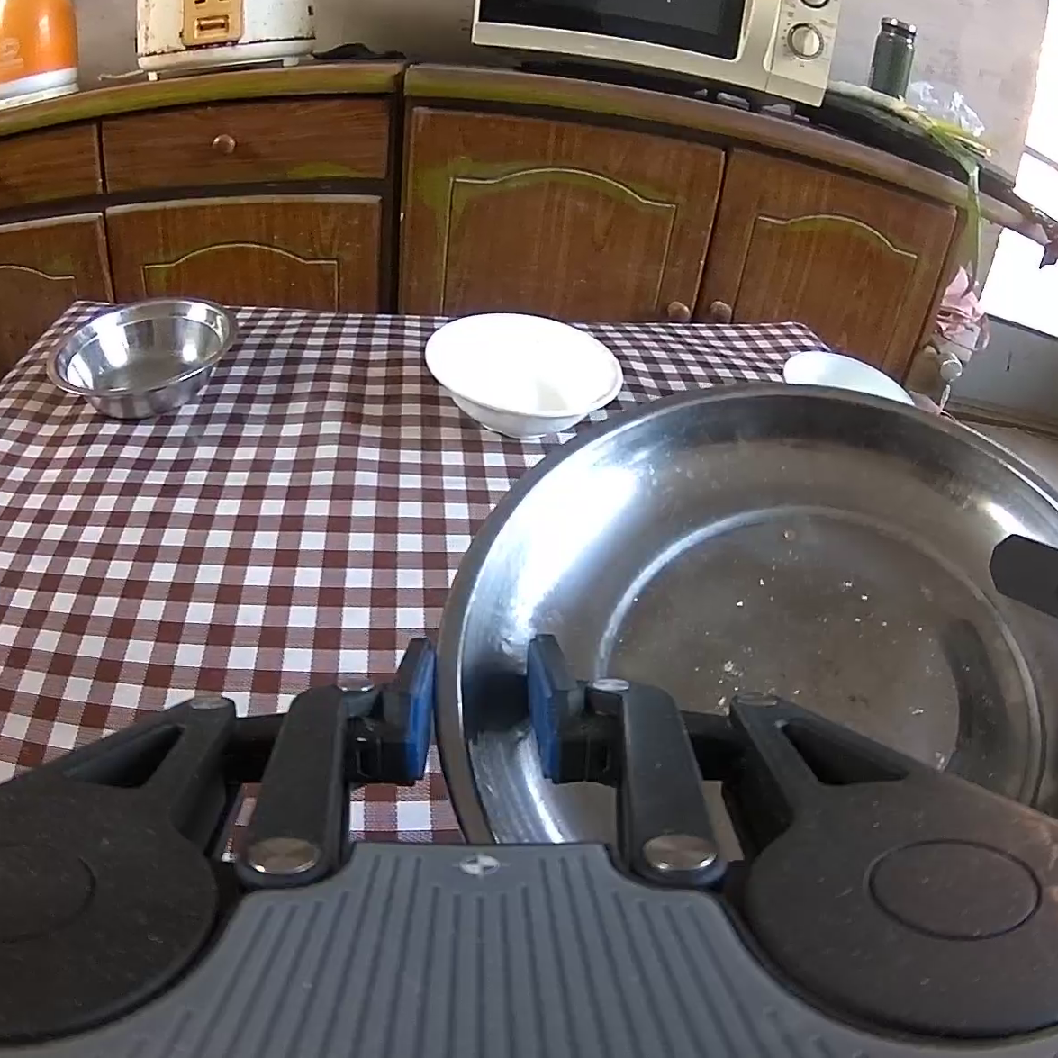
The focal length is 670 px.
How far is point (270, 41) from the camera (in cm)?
71.4
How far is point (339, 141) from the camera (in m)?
0.692
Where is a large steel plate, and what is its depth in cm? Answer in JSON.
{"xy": [803, 609], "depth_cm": 18.9}
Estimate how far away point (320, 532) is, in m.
0.422
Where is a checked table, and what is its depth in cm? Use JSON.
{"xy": [173, 564], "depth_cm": 38.6}
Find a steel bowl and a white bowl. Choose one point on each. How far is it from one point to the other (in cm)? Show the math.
Steel bowl: pixel (141, 357), depth ≈ 53.8 cm
White bowl: pixel (524, 375), depth ≈ 56.5 cm
Difference across the image ≈ 34.3 cm
Depth difference = 56.5 - 53.8 = 2.7 cm
Distance = √(difference across the image² + depth difference²) = √(34.3² + 2.7²) = 34.4 cm
